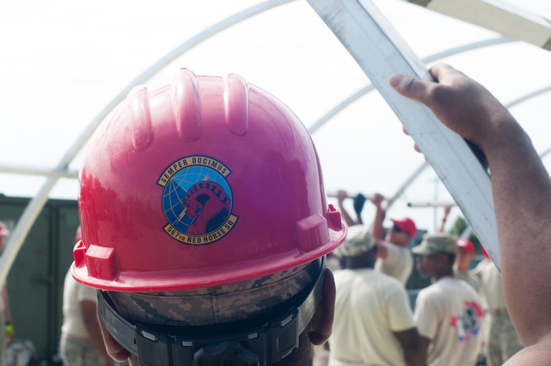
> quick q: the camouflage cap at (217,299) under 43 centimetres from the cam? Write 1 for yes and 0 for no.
0
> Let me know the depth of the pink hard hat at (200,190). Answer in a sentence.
From where the picture was taken, the pink hard hat at (200,190) is about 81.6 centimetres away.
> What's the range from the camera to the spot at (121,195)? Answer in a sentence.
Seen from the camera, the spot at (121,195) lies at a depth of 85.6 centimetres.
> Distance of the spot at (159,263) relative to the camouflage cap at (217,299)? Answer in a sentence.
Going straight from the camouflage cap at (217,299) to the spot at (159,263) covers 6.2 centimetres.
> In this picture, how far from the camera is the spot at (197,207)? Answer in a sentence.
The spot at (197,207) lies at roughly 81.7 centimetres from the camera.
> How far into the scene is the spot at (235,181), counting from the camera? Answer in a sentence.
The image puts the spot at (235,181) at a depth of 83.3 centimetres.
